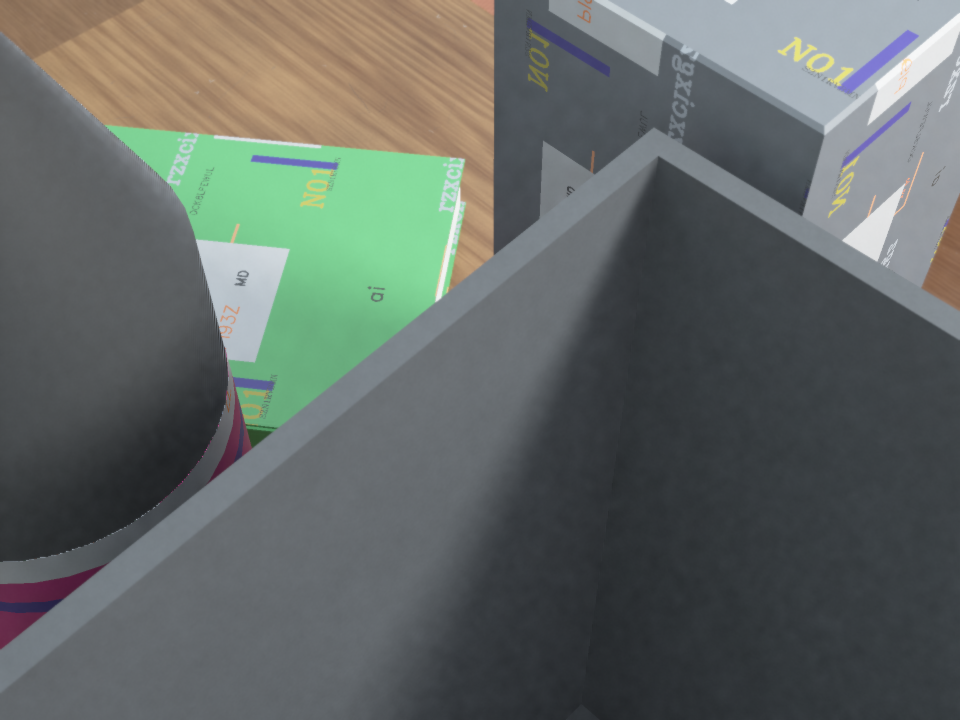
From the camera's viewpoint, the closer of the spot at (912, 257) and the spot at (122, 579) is the spot at (122, 579).
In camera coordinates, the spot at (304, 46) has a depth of 55.7 cm.
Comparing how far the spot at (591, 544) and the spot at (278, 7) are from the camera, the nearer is the spot at (591, 544).
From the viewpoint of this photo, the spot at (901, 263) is 27.6 cm away.
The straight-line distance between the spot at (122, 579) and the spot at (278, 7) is 45.5 cm.
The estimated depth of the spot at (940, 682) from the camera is 23.5 cm.
